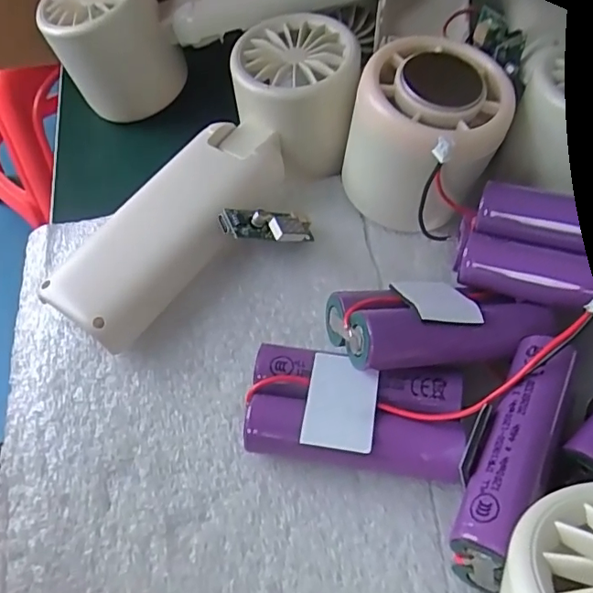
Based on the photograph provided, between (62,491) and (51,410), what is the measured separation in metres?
0.03

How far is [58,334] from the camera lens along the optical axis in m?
0.20

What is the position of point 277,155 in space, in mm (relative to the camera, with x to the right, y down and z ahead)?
(-8, -58, 229)

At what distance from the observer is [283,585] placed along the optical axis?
6.05 inches

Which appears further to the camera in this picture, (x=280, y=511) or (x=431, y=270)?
(x=431, y=270)

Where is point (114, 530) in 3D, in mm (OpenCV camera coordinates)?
(-53, 68, 161)

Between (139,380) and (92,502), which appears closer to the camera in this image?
(92,502)

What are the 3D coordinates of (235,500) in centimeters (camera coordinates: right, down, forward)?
(-1.8, 6.2, 16.8)

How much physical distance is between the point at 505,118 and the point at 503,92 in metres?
0.01

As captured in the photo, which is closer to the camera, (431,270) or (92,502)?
(92,502)

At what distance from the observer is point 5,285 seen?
1150 mm

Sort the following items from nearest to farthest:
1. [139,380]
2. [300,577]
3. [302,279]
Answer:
1. [300,577]
2. [139,380]
3. [302,279]

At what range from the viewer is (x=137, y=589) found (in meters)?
0.15

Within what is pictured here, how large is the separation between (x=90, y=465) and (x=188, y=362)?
0.05 meters

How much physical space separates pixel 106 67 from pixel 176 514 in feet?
0.68

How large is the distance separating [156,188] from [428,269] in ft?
0.37

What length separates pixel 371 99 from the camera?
201mm

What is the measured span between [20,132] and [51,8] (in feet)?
3.11

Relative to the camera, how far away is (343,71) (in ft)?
0.74

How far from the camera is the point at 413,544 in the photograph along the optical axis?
6.33 inches

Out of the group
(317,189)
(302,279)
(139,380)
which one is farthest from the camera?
(317,189)

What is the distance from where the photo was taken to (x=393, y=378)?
0.17m

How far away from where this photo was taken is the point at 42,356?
0.658ft
